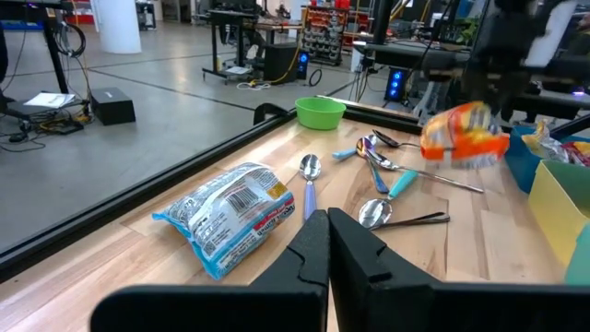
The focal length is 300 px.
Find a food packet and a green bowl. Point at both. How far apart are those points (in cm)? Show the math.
Food packet: at (226, 216), depth ≈ 29.4 cm
Green bowl: at (326, 113), depth ≈ 67.3 cm
Gap across the image ≈ 21.8 cm
Depth gap = 67.3 − 29.4 = 37.9 cm
Distance = √(gap across the image² + depth gap²) = √(21.8² + 37.9²) = 43.7 cm
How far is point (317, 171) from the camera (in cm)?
48.7
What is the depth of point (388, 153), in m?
0.607
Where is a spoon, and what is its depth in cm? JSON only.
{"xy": [310, 167], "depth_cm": 49.0}
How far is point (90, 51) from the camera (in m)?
4.674
